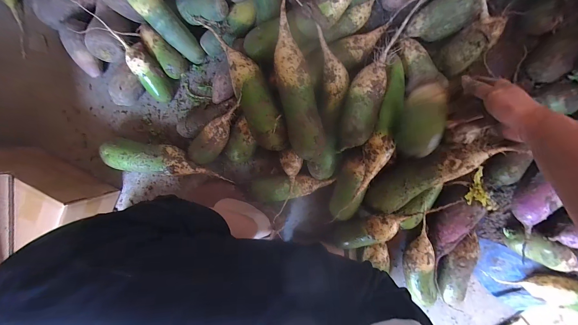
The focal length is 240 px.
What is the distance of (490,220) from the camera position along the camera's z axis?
1.902ft

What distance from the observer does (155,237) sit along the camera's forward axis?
26.4 cm

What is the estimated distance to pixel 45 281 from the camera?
7.04 inches

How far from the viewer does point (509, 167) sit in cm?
51.8

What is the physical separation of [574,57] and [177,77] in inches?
32.37

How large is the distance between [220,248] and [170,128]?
16.05 inches

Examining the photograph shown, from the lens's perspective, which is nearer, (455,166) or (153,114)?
(455,166)

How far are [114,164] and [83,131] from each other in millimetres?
153

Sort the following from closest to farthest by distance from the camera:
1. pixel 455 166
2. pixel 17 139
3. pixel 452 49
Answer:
pixel 455 166, pixel 452 49, pixel 17 139

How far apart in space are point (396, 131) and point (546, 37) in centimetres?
36.9

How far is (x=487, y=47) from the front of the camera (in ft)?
1.616

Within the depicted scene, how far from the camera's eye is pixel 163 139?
62.6cm

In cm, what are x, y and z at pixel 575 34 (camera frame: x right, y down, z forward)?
(55.0, -24.6, 46.7)

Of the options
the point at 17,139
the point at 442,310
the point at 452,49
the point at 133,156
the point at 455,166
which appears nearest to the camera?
the point at 455,166

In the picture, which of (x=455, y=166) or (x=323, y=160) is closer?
(x=455, y=166)

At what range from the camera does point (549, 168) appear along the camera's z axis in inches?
11.69

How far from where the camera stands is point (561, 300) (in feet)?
1.792

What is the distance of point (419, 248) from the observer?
535 millimetres

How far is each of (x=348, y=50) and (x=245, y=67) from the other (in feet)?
0.705

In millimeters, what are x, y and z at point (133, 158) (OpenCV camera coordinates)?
(-355, -10, 556)

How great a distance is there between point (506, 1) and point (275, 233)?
701 mm

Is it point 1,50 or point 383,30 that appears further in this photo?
point 1,50

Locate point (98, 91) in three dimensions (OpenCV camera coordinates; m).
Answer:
(-0.495, -0.185, 0.632)
